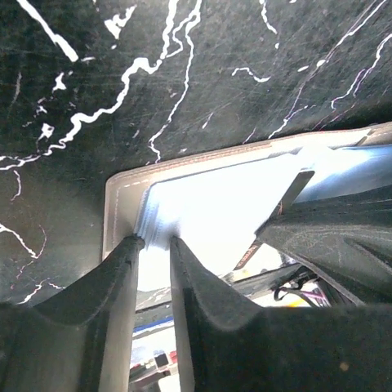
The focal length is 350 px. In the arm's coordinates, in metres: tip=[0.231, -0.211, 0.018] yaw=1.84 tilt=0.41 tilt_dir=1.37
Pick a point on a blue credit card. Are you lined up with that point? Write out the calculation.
Blue credit card: pixel (381, 163)
Where the gripper would land: (151, 241)
Gap right in the picture: about 0.103 m
Gap up in the picture: about 0.014 m
Picture right, in the arm's axes = (cos(yaw), sin(yaw)) = (cos(1.84), sin(1.84)) = (-0.266, 0.964)
Picture up, in the arm's axes = (-sin(yaw), cos(yaw)) = (-0.964, -0.266)
Move = gap right * picture right + gap up * picture up = 0.103 * (-0.266, 0.964) + 0.014 * (-0.964, -0.266) = (-0.041, 0.096) m
New position = tip + move = (0.231, -0.211) + (-0.041, 0.096) = (0.190, -0.115) m
Distance to move = sqrt((-0.041)^2 + 0.096^2) = 0.104 m
Lined up (within 0.02 m)? 0.104 >= 0.02, so no
